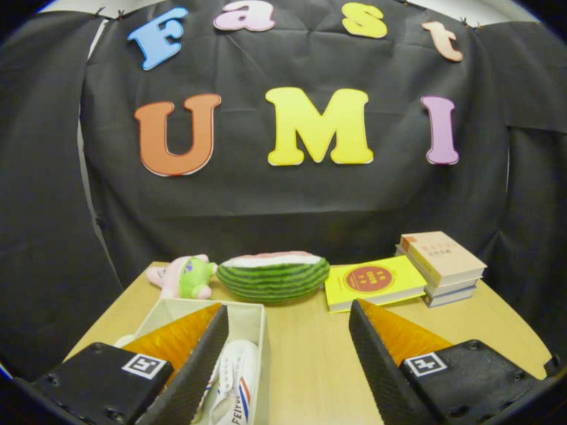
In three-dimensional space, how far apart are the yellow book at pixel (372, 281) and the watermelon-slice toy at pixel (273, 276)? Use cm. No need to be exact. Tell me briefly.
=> Roughly 27 centimeters.
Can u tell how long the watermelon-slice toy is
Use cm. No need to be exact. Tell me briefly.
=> Maybe 28 centimeters.
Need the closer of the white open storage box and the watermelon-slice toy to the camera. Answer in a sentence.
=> The white open storage box is closer to the camera.
